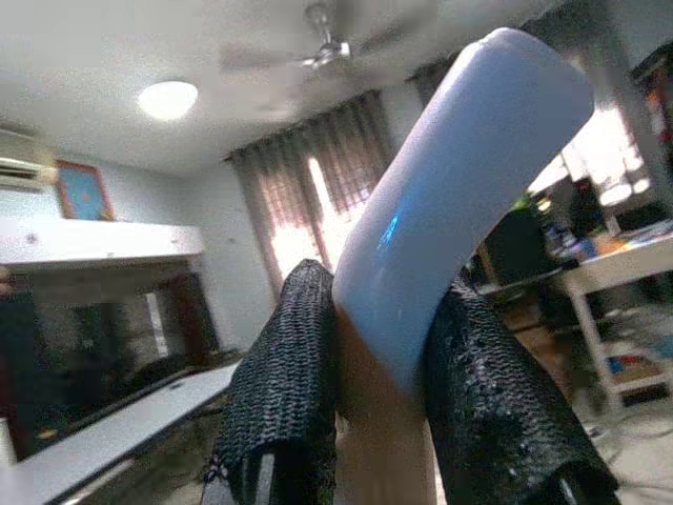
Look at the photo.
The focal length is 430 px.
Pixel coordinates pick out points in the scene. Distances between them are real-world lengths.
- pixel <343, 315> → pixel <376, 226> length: 18 mm
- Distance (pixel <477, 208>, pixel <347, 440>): 52 mm
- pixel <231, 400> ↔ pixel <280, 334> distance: 12 mm
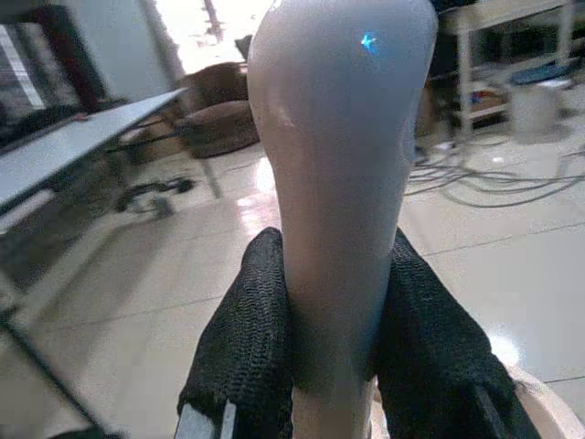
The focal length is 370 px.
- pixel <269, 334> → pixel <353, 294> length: 16 mm
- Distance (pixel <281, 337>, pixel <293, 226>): 18 mm
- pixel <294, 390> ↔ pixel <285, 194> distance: 44 mm
